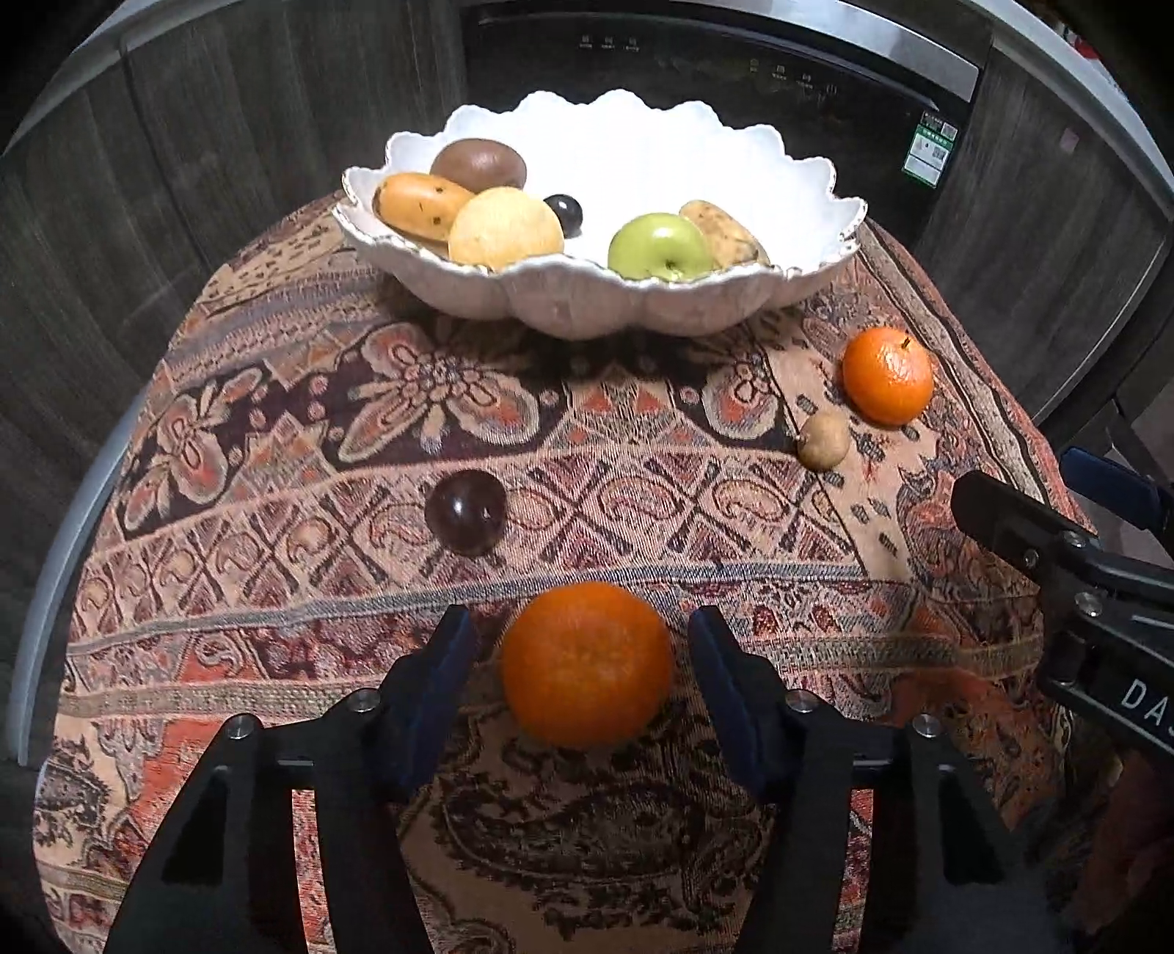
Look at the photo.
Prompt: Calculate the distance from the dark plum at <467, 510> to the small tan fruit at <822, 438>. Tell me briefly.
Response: Looks like 13.3 centimetres.

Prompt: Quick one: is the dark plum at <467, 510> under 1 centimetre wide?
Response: No.

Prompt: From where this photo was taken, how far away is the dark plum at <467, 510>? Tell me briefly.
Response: 13.8 centimetres from the camera.

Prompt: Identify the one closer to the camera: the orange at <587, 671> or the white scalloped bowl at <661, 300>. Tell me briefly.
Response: The orange, by the look of it.

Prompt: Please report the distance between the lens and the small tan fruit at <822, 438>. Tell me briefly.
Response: 15.6 centimetres or so.

